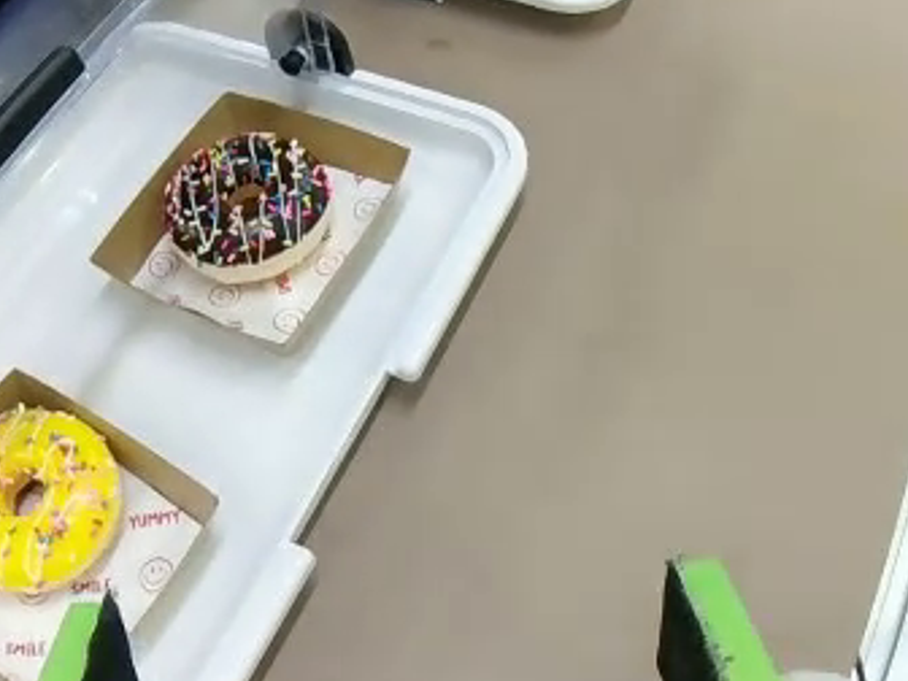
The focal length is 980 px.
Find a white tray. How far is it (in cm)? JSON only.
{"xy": [258, 422], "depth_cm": 49.5}
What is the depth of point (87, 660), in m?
0.120
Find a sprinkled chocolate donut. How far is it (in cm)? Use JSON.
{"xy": [249, 201], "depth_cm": 53.1}
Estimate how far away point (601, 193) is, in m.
0.558
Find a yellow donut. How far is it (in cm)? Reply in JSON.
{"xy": [33, 547], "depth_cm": 43.4}
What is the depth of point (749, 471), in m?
0.459
